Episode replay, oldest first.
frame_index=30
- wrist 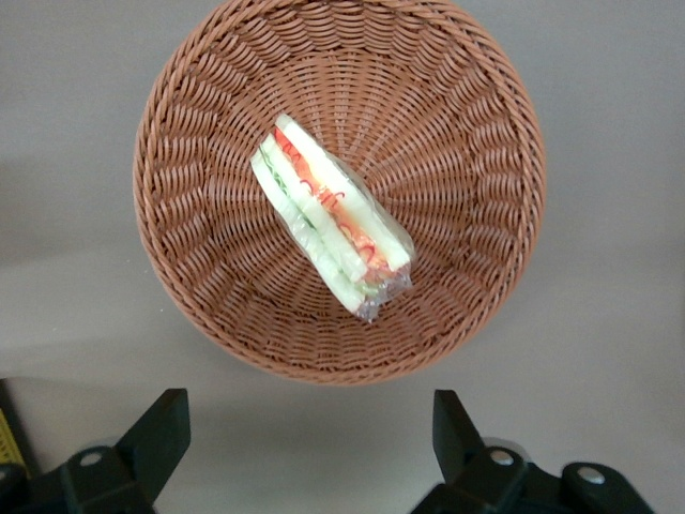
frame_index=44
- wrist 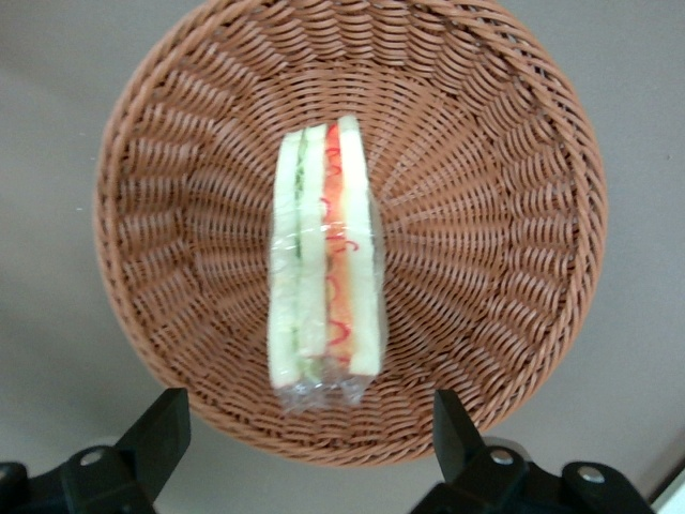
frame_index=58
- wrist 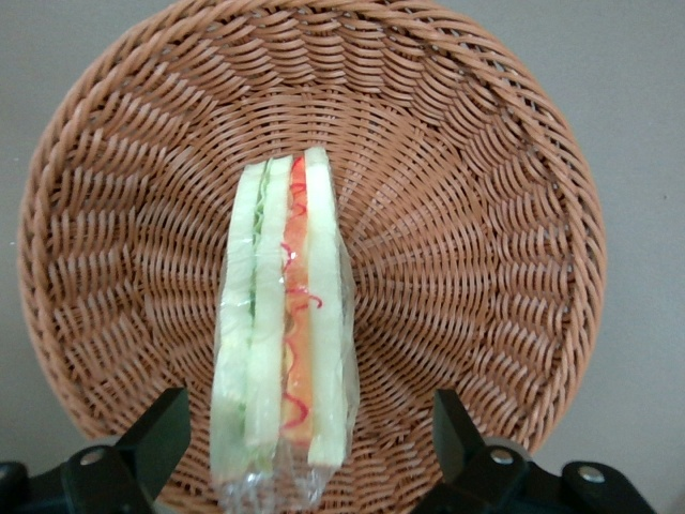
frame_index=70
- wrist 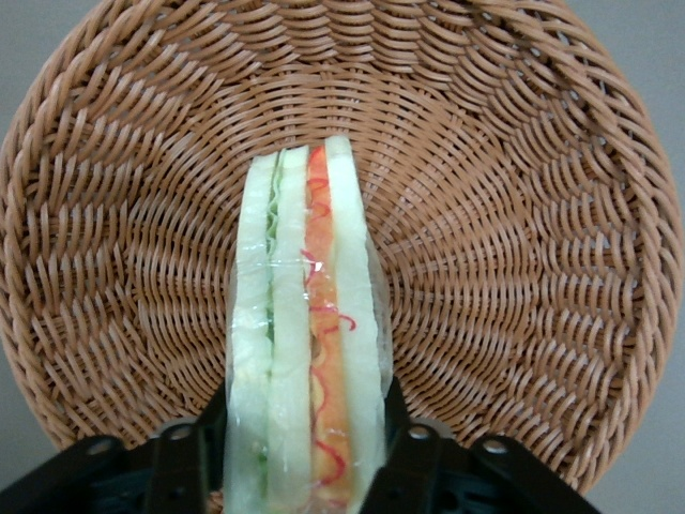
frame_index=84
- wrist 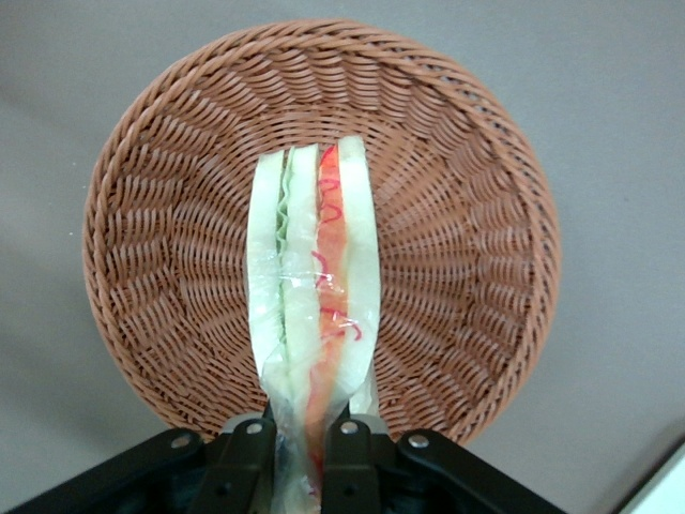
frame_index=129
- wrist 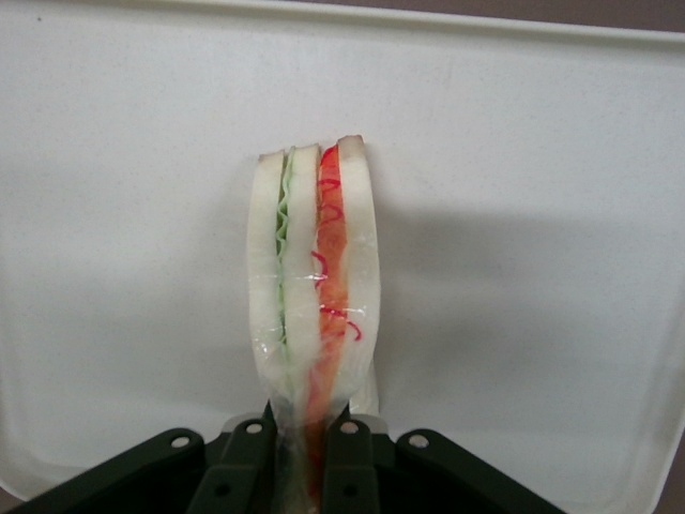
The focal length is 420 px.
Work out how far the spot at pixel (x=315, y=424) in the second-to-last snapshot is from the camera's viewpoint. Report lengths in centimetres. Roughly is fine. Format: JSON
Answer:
{"value_cm": 13}
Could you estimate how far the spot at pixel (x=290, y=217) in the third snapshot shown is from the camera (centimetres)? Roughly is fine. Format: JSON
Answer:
{"value_cm": 19}
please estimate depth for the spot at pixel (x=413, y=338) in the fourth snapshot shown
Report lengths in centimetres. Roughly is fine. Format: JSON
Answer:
{"value_cm": 22}
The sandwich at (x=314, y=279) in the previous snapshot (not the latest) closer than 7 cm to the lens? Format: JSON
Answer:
{"value": false}
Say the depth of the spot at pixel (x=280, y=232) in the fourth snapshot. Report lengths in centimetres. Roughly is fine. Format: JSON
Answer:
{"value_cm": 15}
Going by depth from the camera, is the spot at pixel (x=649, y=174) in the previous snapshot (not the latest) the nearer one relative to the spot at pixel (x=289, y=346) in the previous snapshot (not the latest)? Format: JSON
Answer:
{"value": false}
